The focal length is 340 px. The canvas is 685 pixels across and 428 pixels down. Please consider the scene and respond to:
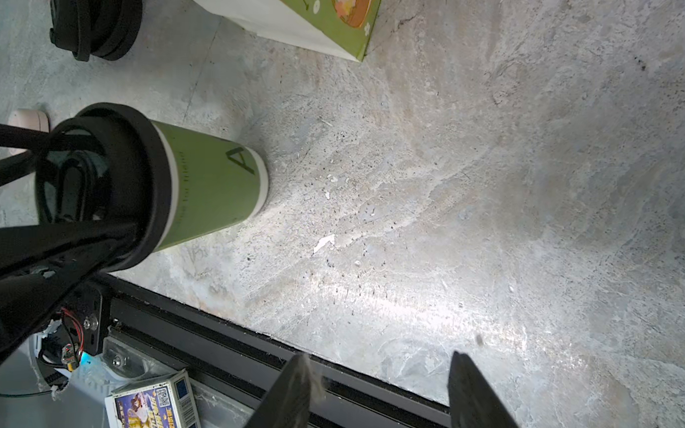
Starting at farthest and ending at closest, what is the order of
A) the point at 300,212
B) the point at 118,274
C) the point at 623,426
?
the point at 118,274
the point at 300,212
the point at 623,426

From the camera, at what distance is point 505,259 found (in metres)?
0.21

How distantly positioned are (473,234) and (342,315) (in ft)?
0.38

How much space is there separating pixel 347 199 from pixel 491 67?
0.13 meters

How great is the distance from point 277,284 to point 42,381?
38.7 centimetres

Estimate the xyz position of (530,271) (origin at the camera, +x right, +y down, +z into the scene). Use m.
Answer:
(0.116, 0.033, 0.200)

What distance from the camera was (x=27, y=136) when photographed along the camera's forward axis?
194mm

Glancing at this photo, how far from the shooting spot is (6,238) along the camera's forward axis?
0.461ft

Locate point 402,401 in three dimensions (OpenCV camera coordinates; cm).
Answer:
(4.4, 12.3, 24.6)

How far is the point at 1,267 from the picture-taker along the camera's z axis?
5.34 inches

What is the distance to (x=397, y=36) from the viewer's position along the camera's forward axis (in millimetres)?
231

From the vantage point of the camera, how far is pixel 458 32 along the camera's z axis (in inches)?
8.27

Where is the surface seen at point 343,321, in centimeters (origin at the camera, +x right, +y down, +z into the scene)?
(0.3, 7.6, 26.7)

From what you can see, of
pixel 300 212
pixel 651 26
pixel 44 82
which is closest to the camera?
pixel 651 26

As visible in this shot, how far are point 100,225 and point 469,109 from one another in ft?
0.70

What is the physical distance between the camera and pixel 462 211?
0.22 meters

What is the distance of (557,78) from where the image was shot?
0.18m

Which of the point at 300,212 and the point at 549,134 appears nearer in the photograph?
the point at 549,134

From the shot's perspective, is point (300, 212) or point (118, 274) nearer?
point (300, 212)

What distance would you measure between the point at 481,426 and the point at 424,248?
0.16 m

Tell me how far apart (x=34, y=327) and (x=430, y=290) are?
205mm

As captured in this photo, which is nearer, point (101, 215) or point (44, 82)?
point (101, 215)

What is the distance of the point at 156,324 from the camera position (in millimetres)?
370
